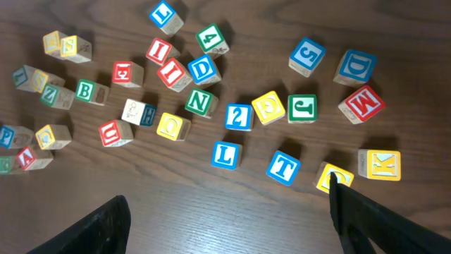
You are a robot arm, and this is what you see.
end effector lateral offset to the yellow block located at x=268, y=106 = right: 52 mm
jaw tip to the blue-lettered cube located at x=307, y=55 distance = 223 mm
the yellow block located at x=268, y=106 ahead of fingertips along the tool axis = 180 mm
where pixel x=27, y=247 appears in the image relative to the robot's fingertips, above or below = below
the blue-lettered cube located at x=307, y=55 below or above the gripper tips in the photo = above
